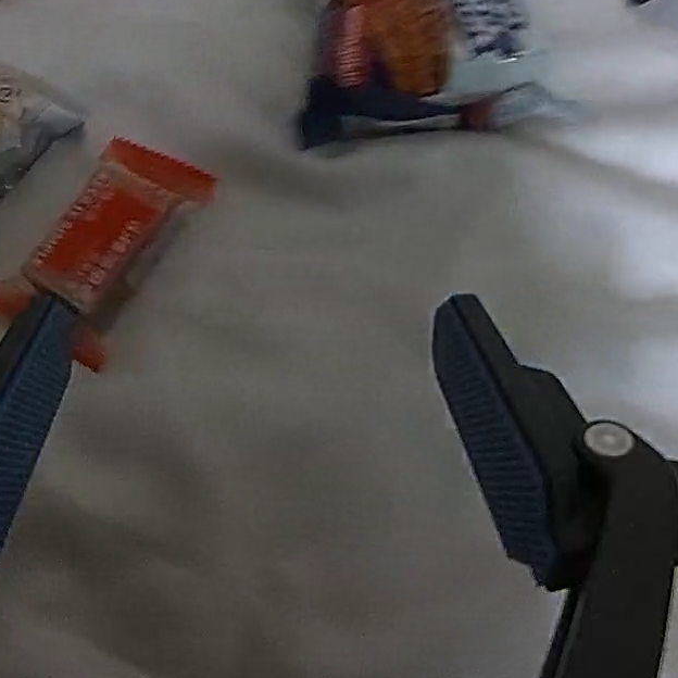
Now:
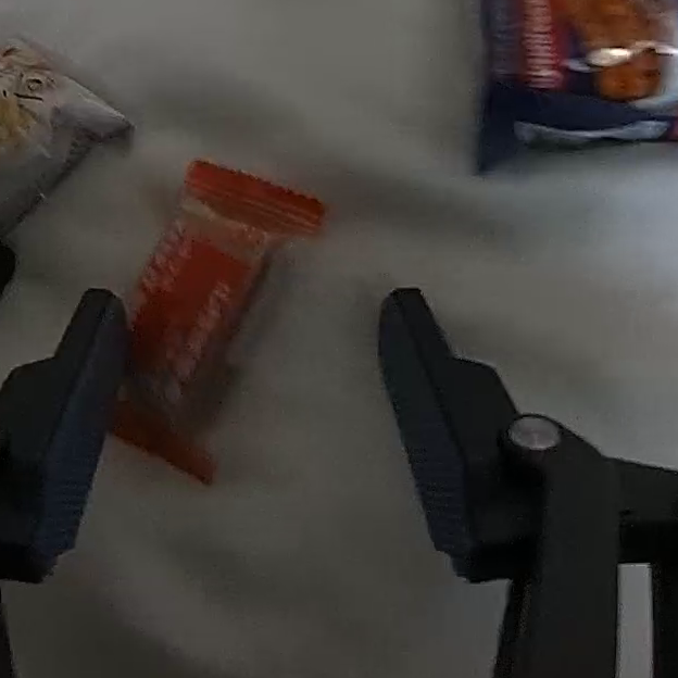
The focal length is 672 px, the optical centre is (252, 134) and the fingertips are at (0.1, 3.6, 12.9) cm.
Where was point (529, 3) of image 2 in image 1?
[347, 26]
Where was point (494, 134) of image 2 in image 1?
[315, 122]
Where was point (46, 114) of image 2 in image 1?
[15, 113]
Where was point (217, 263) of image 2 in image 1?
[132, 206]
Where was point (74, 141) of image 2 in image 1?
[38, 137]
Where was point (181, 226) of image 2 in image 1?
[105, 177]
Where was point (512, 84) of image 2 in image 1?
[325, 83]
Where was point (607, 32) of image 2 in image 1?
[401, 45]
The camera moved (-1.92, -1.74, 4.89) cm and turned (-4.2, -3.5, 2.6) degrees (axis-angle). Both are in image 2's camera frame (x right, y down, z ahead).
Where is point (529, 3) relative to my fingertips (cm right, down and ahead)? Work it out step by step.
Match in image 1: (347, 26)
Lens distortion: too large to triangulate
Estimated depth: about 11.9 cm
Right of the camera: about 5.3 cm
Down from the camera: about -2.5 cm
From the fingertips = (right, down, depth) - fingertips = (5.3, -2.5, 11.9) - (0.1, 3.6, 12.9) = (5.2, -6.1, -1.0) cm
If I closed now, would that point be between the fingertips? no
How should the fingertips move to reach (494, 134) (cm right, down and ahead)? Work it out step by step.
Match in image 1: (315, 122)
Lens distortion: too large to triangulate
Estimated depth: about 11.9 cm
Right of the camera: about 4.5 cm
Down from the camera: about 0.0 cm
From the fingertips = (right, down, depth) - fingertips = (4.5, 0.0, 11.9) - (0.1, 3.6, 12.9) = (4.4, -3.6, -1.0) cm
If I closed now, would that point be between the fingertips? no
